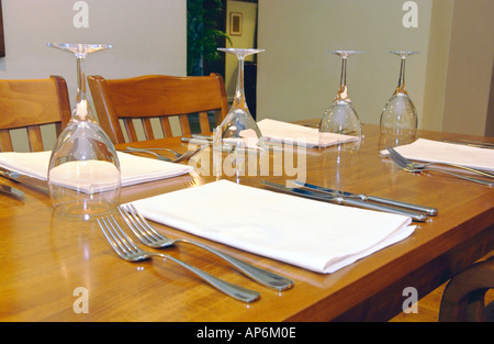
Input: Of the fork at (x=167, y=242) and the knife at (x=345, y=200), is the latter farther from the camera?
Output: Yes.
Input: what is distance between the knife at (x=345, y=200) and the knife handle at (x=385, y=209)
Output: 5.9cm.
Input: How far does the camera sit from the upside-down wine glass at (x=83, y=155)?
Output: 92.0cm.
